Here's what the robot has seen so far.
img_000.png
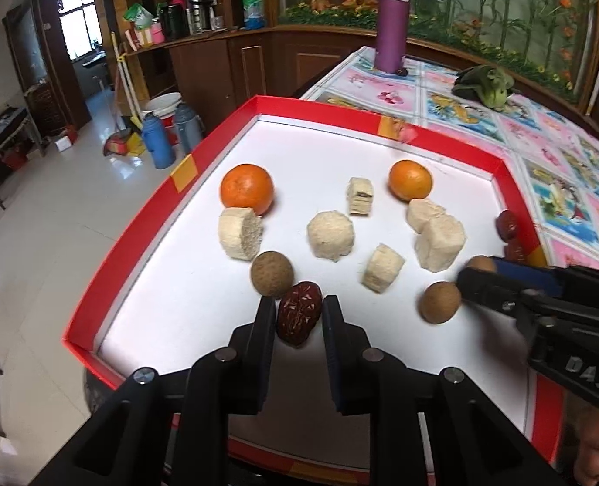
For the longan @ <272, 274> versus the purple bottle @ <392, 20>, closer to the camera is the longan.
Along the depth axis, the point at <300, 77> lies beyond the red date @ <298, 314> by 1103 mm.
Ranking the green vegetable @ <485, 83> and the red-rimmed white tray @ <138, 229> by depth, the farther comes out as the green vegetable.
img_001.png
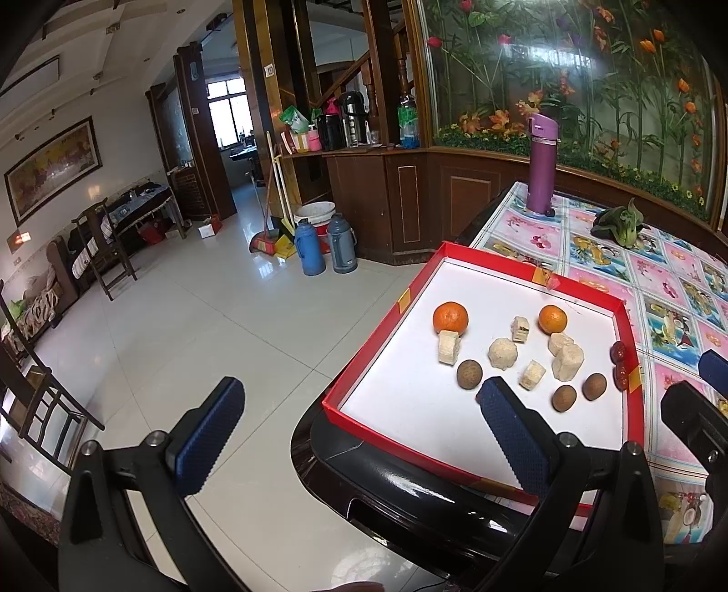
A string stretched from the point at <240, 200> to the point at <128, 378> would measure 3001 mm.
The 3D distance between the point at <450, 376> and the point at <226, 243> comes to 2711 mm.
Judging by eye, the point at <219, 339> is 1392 mm from the camera.
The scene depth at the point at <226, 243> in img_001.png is 2468 mm.
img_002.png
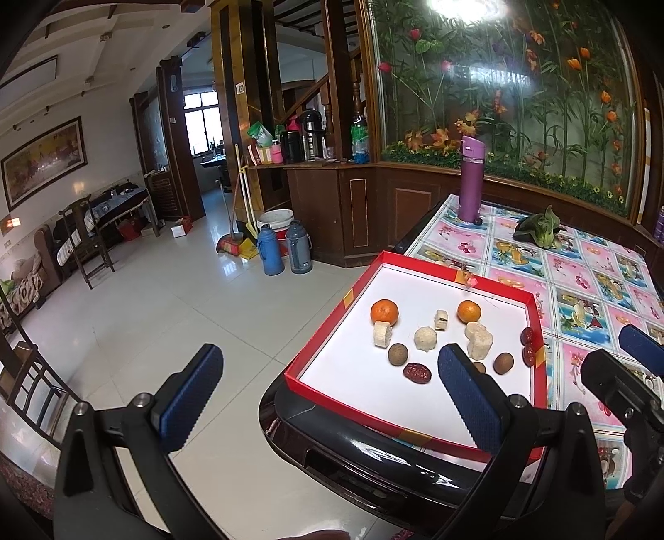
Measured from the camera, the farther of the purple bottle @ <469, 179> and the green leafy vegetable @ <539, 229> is the purple bottle.
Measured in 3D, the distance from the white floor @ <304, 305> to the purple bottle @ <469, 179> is 1181 mm.
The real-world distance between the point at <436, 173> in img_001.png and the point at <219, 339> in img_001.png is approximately 1488 mm.
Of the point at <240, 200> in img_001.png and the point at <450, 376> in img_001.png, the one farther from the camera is the point at <240, 200> in img_001.png.
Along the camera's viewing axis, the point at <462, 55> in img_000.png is 823 mm out.
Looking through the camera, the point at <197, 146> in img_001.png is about 2530 mm away.
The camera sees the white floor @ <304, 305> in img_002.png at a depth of 1516 mm.
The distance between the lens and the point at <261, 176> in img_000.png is 152 mm.
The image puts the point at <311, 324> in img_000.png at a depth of 117 mm.
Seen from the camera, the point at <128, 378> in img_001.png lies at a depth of 1187 mm.
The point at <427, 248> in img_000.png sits 139 mm from the camera.
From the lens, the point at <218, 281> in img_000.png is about 141 mm away.
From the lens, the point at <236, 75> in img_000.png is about 1184 mm away.
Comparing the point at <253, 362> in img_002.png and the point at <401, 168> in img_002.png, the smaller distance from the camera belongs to the point at <253, 362> in img_002.png.
